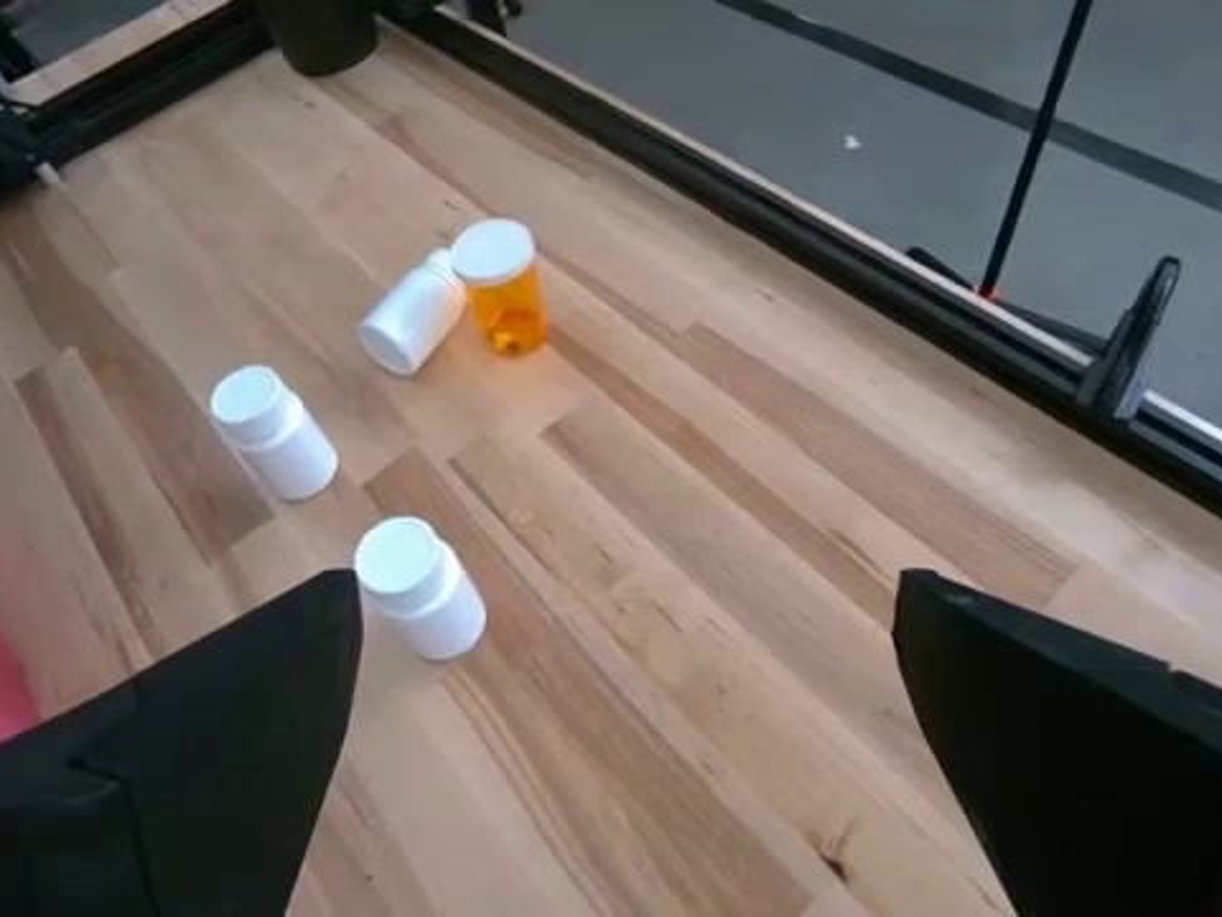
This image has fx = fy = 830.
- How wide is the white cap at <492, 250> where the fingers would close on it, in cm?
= 4.1
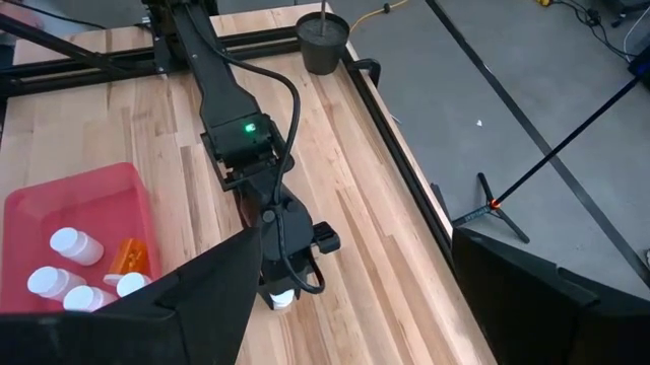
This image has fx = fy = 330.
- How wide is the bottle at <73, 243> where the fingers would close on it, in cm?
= 4.4
